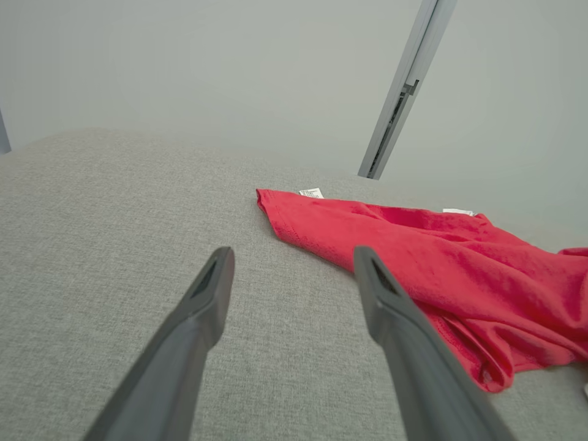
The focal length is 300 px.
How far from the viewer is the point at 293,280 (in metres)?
0.235

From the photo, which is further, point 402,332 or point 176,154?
point 176,154

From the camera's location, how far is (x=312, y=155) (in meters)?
0.816

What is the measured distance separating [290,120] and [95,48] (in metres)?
0.478

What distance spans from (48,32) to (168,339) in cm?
92.8

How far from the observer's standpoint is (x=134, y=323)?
0.593 feet

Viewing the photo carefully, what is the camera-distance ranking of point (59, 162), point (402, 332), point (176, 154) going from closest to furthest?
point (402, 332), point (59, 162), point (176, 154)

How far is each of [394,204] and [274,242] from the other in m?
0.202

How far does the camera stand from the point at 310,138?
79.4 cm

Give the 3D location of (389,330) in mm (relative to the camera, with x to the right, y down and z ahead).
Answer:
(24, 27, 73)

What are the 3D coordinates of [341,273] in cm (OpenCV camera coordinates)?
(4.0, 4.5, 25.4)

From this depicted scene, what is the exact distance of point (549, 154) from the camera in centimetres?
80.1

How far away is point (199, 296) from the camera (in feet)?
0.264

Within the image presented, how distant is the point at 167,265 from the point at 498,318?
0.251 m

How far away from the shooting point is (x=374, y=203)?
389mm

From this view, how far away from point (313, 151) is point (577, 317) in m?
0.670

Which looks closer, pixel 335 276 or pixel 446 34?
pixel 335 276

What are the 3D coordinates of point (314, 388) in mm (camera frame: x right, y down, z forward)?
(12, 99, 172)

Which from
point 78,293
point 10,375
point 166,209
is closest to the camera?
point 10,375

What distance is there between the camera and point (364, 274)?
0.090m

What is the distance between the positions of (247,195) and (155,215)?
10.1 centimetres

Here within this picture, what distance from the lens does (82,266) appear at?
0.682 feet

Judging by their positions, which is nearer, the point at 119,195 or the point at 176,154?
the point at 119,195
